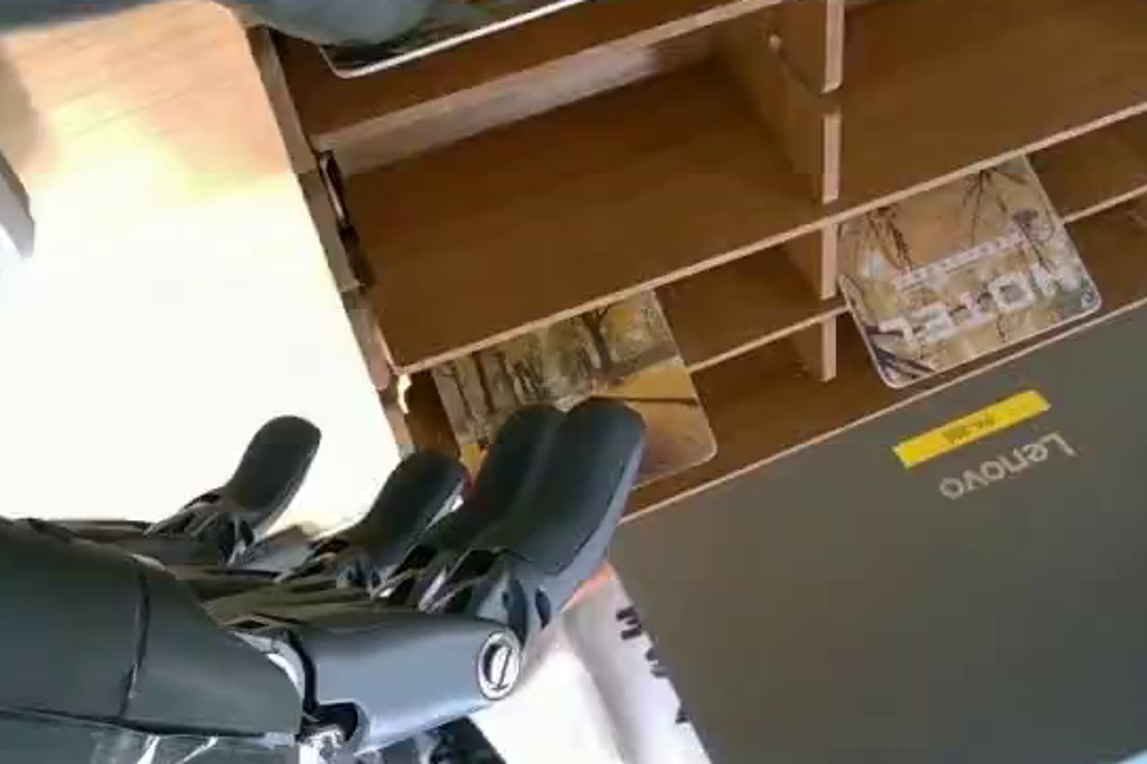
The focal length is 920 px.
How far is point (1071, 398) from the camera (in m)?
0.422
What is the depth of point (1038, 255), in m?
0.206
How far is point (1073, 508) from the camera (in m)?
0.394
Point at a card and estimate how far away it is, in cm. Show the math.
Location: (963, 276)
Edge pixels: (853, 312), (1066, 230)
Size in pixels = √((1066 - 853)² + (312 - 230)²) = 228 px
Real size ≈ 5.2 cm
Distance = focal length × real size / size in pixels = 920 × 5.2 / 228 = 21.0 cm
